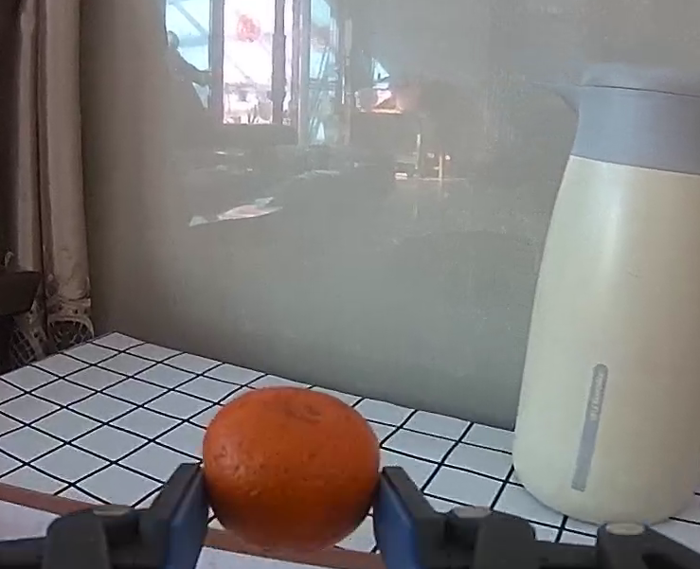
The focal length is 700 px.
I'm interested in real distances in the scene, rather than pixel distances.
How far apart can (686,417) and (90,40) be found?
663mm

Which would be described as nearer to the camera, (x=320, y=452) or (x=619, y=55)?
(x=320, y=452)

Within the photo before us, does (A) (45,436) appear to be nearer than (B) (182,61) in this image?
Yes

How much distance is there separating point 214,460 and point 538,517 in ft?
1.087

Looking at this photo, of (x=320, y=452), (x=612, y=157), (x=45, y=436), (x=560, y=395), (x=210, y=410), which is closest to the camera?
(x=320, y=452)

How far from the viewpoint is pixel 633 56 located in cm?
47.1

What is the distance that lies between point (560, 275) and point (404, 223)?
0.197 meters

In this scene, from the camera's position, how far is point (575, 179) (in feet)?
1.307

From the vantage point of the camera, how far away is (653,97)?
353mm

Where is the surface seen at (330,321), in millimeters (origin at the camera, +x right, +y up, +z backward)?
(-18, -33, -625)

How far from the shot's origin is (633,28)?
46.7cm

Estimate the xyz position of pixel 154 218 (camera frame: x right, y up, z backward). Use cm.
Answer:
(-19.7, 6.8, -69.5)

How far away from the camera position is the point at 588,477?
39.2cm

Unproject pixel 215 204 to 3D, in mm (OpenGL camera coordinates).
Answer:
(-127, 77, -659)

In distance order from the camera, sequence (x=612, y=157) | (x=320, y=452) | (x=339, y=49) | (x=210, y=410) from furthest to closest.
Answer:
(x=339, y=49) > (x=210, y=410) > (x=612, y=157) > (x=320, y=452)

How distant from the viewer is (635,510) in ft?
1.281

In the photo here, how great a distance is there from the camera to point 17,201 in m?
0.687

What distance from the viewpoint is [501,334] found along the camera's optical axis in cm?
55.7

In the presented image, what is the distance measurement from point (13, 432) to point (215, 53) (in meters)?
0.382

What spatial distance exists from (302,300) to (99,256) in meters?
0.257

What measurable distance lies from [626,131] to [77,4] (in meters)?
0.563

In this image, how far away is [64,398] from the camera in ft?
1.771

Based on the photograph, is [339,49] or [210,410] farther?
[339,49]
